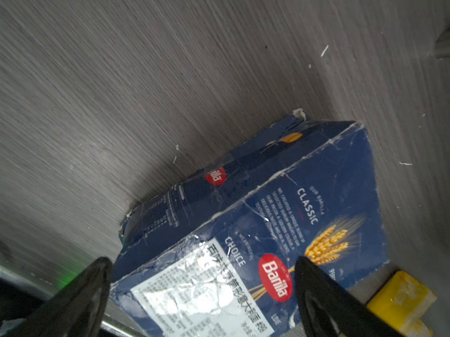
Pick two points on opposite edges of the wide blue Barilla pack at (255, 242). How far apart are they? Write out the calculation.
Real size ≈ 18.9 cm
Edges: (132, 318), (374, 170)
Apparent size = √((374 - 132)² + (318 - 170)²) = 284 px
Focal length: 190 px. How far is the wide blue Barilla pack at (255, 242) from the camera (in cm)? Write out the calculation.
Distance from the camera = focal length · real size / apparent size = 190 · 18.9 / 284 = 12.6 cm
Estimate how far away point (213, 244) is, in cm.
12.0
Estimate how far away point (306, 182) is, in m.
0.122
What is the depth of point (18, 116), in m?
0.137
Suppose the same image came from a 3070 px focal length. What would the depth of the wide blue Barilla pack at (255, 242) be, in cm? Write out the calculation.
Distance from the camera = focal length · real size / apparent size = 3070 · 18.9 / 284 = 204.3 cm
